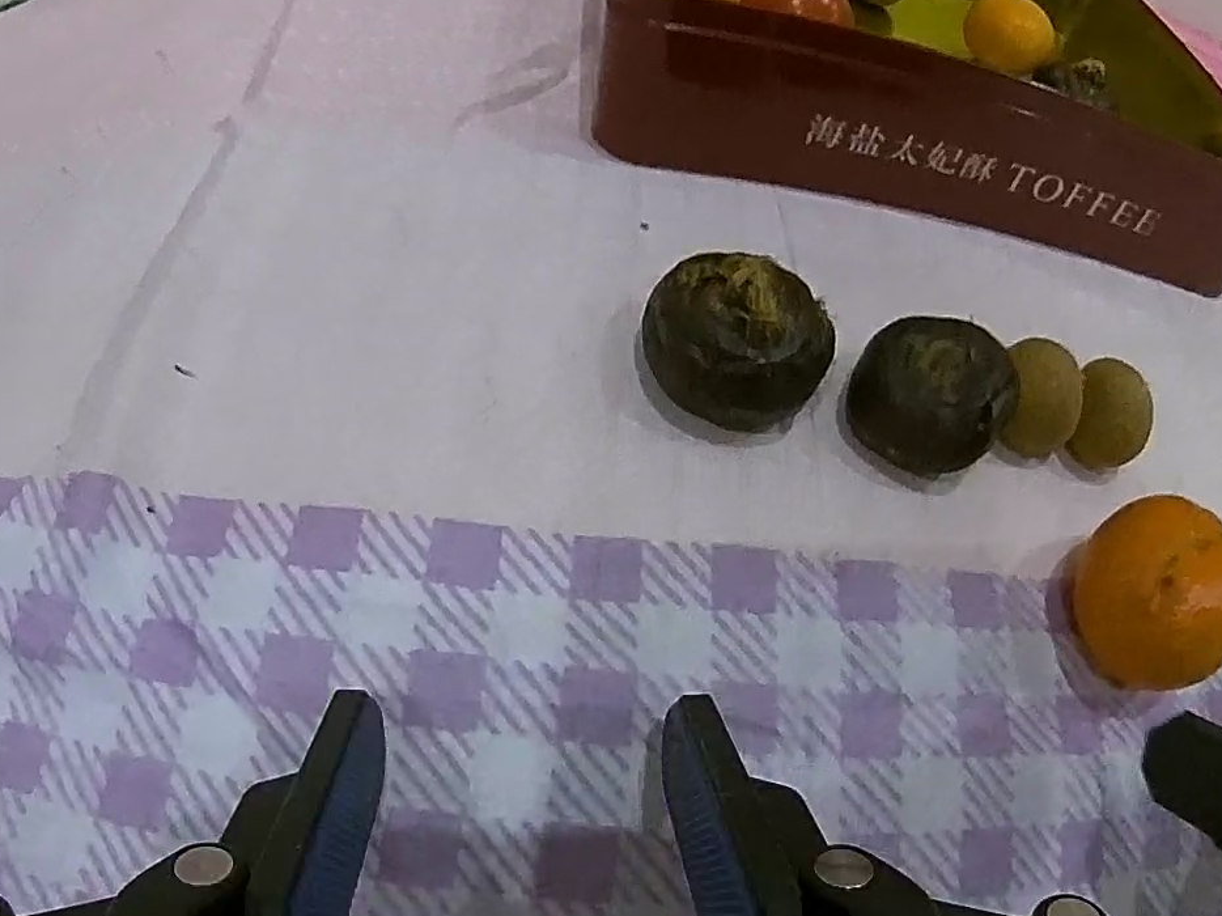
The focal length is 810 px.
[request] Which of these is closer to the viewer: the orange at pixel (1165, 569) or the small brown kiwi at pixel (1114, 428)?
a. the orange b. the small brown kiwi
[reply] a.
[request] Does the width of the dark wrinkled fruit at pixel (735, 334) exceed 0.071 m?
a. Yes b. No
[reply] b.
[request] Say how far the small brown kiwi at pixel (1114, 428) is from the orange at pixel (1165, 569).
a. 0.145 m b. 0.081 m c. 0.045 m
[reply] c.
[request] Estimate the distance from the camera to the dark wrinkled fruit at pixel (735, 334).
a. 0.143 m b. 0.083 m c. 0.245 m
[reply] a.
